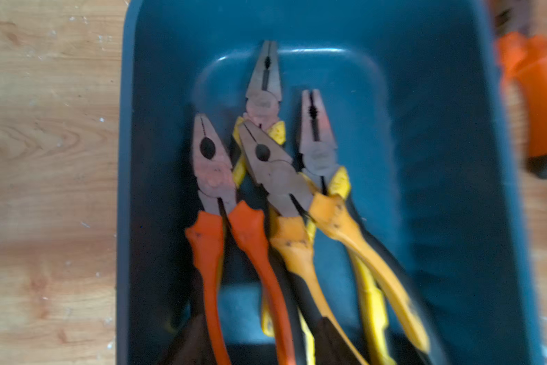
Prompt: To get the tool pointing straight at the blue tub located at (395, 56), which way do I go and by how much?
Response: 8.9cm right / 9.6cm up.

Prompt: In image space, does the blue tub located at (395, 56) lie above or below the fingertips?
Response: Above.

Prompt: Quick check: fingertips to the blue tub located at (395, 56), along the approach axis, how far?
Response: 10.6cm.

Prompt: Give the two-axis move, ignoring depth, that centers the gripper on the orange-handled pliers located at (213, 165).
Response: 2.3cm left / 4.3cm up.

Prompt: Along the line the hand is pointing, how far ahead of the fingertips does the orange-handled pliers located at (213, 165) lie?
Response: 6.3cm.

